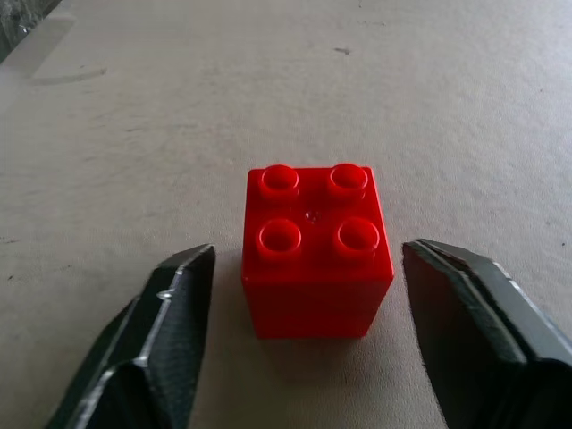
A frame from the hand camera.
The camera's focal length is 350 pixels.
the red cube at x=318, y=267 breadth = 3.4 cm
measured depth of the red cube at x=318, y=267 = 8.0 cm
